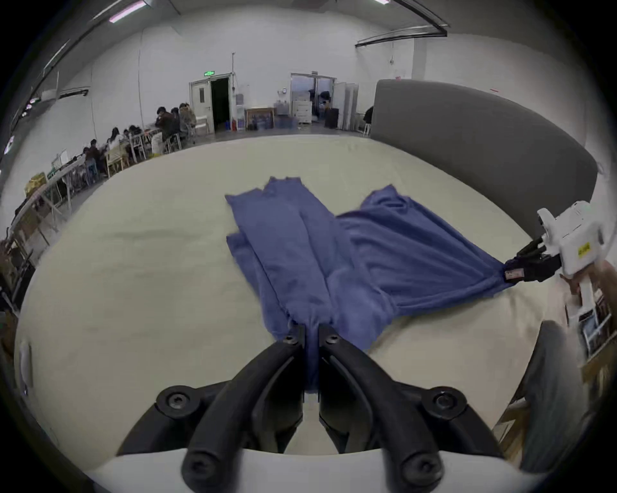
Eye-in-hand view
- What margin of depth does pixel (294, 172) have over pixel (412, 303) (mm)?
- Around 314 mm.
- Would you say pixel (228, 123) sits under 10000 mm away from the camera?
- Yes.
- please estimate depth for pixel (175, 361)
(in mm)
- Around 128 mm.
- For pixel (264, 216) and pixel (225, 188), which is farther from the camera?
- Pixel (225, 188).
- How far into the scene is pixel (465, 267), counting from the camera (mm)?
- Around 223 mm.
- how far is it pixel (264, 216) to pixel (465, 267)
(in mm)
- Around 347 mm.
